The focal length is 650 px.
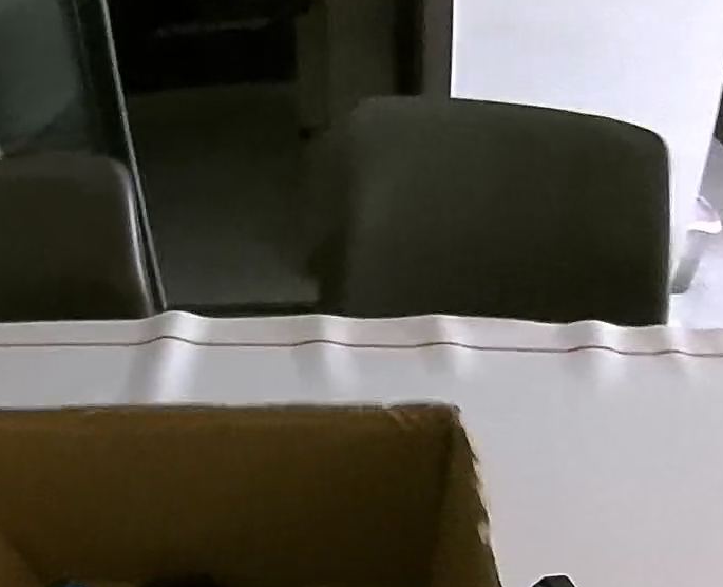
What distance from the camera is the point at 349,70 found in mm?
1476

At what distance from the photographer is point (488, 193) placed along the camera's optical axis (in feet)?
2.242

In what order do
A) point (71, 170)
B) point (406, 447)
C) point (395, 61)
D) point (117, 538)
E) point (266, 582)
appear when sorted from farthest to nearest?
point (395, 61)
point (71, 170)
point (266, 582)
point (117, 538)
point (406, 447)

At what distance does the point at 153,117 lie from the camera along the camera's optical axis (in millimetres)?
2956

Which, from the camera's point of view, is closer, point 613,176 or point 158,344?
point 158,344

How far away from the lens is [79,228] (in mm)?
570

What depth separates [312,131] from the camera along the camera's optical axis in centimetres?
159.4

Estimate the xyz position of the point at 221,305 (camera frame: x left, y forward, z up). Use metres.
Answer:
(0.379, 1.741, -0.029)

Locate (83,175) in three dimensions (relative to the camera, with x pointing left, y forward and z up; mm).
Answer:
(254, 565, 118)

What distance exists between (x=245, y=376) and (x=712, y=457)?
36.2cm

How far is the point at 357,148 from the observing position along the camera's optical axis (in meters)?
0.683

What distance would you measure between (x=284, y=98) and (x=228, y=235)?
1322mm

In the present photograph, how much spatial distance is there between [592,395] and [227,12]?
295.4 cm

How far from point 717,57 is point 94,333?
52.31 inches

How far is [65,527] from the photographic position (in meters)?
0.289

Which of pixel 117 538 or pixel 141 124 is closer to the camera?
pixel 117 538

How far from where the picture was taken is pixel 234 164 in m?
2.475

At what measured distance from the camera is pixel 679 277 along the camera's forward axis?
5.969 feet

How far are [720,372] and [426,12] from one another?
916 mm

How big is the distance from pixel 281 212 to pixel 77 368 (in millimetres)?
1683

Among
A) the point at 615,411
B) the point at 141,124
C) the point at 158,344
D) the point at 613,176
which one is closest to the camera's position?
the point at 615,411

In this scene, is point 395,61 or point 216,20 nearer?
point 395,61

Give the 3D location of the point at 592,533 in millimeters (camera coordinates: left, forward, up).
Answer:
(-149, 373, -145)
